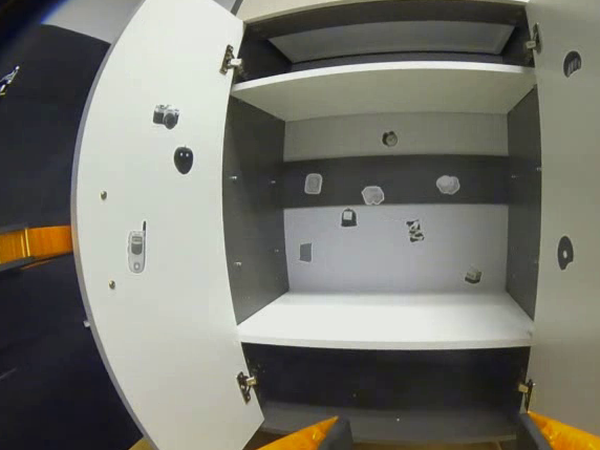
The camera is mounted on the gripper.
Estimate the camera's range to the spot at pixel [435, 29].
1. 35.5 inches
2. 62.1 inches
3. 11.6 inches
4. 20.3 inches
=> 4. 20.3 inches
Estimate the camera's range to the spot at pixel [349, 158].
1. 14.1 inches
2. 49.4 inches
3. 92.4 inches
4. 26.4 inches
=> 4. 26.4 inches
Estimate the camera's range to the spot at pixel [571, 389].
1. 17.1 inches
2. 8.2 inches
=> 2. 8.2 inches
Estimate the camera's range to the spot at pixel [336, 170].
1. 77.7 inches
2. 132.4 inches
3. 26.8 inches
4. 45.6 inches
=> 3. 26.8 inches
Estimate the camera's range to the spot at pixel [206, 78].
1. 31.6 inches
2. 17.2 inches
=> 2. 17.2 inches
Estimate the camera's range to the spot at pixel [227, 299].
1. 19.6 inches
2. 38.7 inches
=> 1. 19.6 inches
